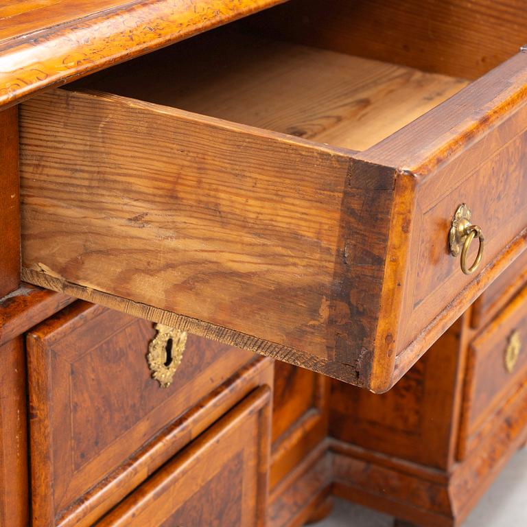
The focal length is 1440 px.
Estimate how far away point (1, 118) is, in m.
1.234
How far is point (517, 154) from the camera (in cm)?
133.1
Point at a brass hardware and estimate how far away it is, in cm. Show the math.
Location: (464, 238)
Opposite edges: (460, 205), (470, 274)
Span in pixels = √((470 − 460)² + (274 − 205)²) = 70 px
Physical span ≈ 6.0 cm
Depth = focal length × physical span ÷ span in pixels = 1440 × 6.0 ÷ 70 = 123.4 cm
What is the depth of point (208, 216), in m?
1.209
